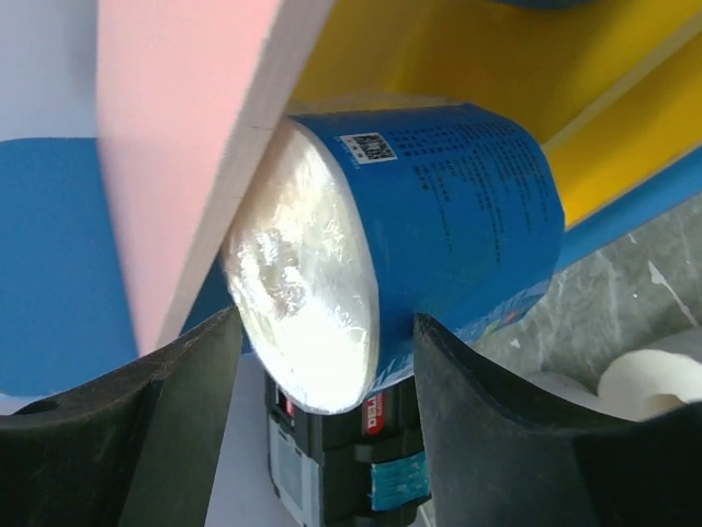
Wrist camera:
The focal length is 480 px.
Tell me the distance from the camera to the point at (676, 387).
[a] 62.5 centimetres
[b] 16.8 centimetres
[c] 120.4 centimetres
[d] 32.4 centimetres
d
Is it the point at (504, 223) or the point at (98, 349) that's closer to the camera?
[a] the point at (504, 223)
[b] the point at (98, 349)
a
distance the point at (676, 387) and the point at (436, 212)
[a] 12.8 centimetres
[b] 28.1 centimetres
b
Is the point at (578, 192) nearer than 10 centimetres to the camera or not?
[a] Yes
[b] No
b
